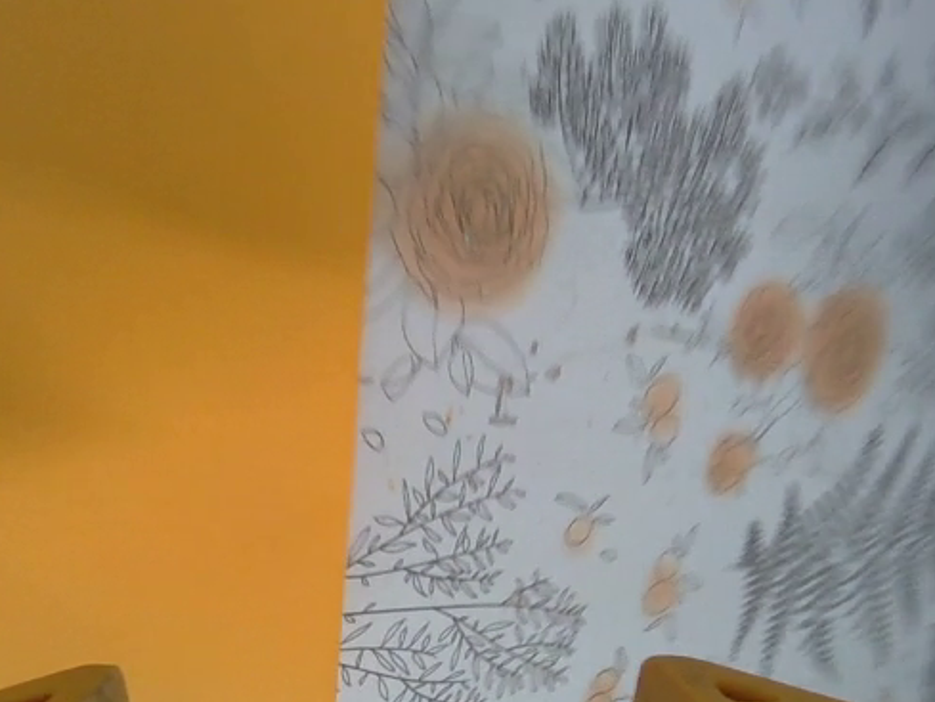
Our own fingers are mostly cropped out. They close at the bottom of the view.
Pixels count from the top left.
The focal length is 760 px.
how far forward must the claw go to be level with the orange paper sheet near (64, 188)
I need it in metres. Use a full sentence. The orange paper sheet lies ahead of the gripper tips, along the gripper axis, by 0.053 metres.
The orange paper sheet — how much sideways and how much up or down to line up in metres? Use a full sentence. To center the orange paper sheet on the tool axis, the gripper moves 0.050 metres left and 0.053 metres up.
